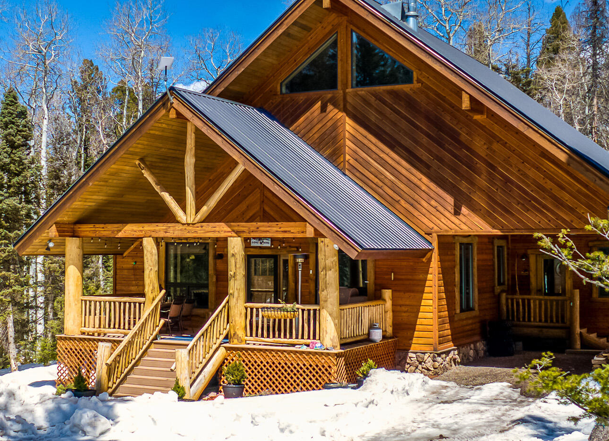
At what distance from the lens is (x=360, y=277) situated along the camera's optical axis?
2092cm

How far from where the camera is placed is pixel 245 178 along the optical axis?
20.5 meters

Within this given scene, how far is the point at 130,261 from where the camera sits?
2316 centimetres

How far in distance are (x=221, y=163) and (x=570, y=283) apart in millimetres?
9738

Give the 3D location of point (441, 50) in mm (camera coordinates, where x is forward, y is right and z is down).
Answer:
(20584, 3398, -4285)

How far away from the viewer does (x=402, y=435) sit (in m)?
14.5

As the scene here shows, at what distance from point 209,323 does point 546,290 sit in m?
10.6

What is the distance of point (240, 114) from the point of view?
65.0ft

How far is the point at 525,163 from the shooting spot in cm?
1910

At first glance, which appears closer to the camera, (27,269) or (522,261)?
(522,261)

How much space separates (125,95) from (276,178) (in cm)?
2731

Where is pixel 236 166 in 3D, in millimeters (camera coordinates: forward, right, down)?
(18489, -1561, -1235)

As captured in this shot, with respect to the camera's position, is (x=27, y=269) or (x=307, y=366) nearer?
(x=307, y=366)

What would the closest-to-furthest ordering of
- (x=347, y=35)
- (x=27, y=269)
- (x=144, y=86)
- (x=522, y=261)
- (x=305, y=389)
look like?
1. (x=305, y=389)
2. (x=347, y=35)
3. (x=522, y=261)
4. (x=27, y=269)
5. (x=144, y=86)

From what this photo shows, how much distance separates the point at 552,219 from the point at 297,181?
589cm

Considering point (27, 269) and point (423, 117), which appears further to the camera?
point (27, 269)

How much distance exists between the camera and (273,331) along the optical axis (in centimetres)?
1842

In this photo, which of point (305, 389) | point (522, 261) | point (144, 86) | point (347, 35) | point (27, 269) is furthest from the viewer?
point (144, 86)

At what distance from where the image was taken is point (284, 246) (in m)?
20.6

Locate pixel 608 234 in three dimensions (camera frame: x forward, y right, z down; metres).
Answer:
(4.97, 1.76, 0.07)

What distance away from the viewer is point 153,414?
52.6 ft

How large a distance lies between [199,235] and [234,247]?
834 mm

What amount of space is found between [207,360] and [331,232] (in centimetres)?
432
